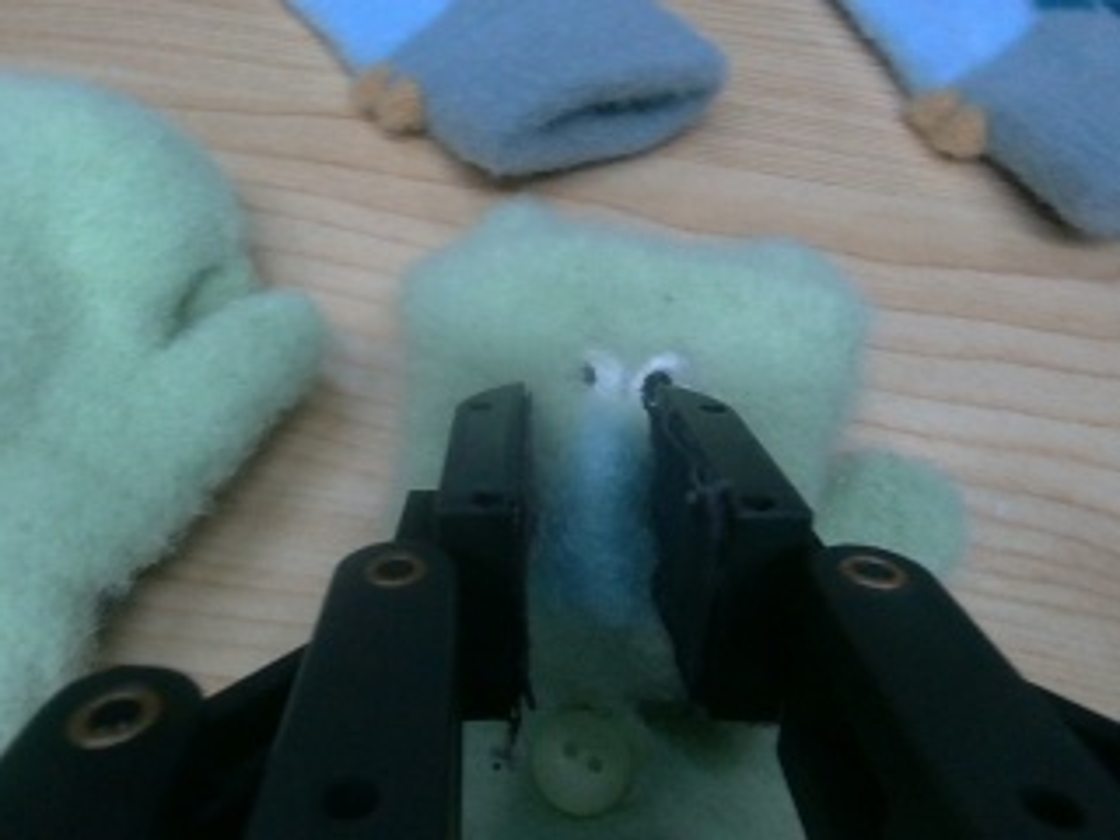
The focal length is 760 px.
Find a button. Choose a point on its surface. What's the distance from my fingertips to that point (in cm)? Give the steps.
Where the fingertips would meet: at (573, 463), depth ~ 11.2 cm
Button: at (582, 754), depth ~ 8.0 cm
Forward = object depth - fingertip depth = 8.0 - 11.2 = -3.2 cm
Right of the fingertips ~ -0.1 cm
Down from the fingertips ~ 2.9 cm
Straight-line distance = sqrt(forward**2 + right**2 + down**2) = sqrt((-3.2)**2 + (-0.1)**2 + 2.9**2) = 4.3 cm
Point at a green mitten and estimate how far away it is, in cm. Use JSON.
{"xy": [43, 362], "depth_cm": 10.7}
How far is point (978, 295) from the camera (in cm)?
14.7
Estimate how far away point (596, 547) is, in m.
0.088
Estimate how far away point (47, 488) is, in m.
0.098
